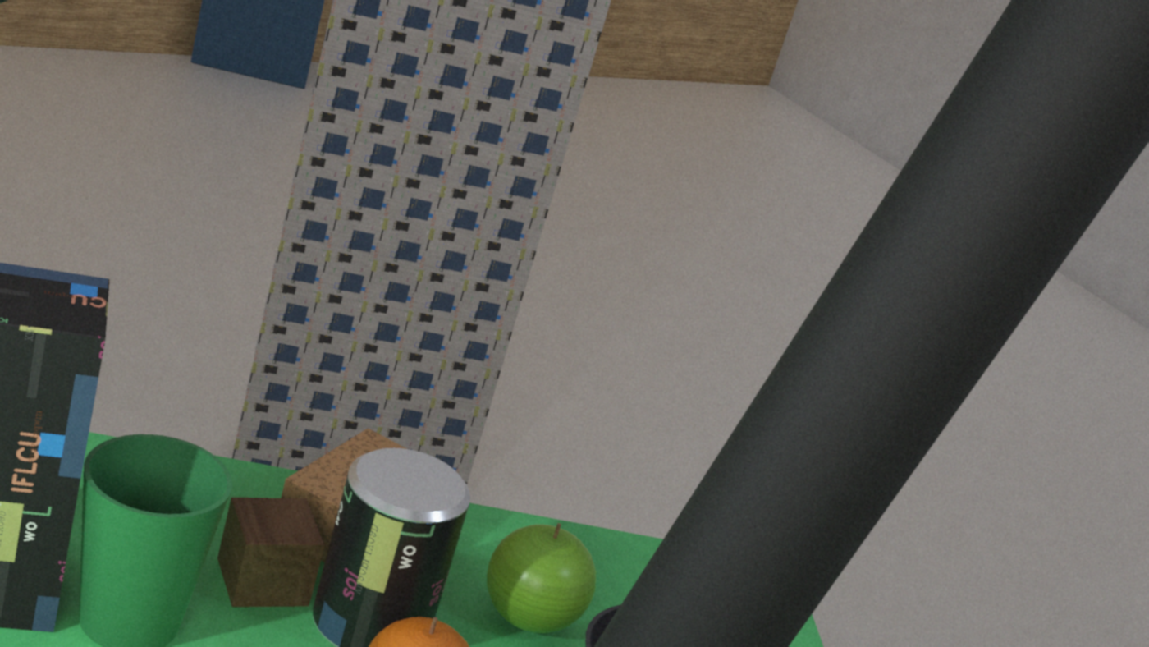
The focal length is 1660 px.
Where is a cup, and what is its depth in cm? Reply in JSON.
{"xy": [142, 547], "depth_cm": 89.8}
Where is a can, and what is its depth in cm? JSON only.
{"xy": [389, 544], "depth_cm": 95.4}
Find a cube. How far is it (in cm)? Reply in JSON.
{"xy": [270, 552], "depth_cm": 99.2}
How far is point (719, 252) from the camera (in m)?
3.974
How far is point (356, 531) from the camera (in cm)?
96.1
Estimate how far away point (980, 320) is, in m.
0.563
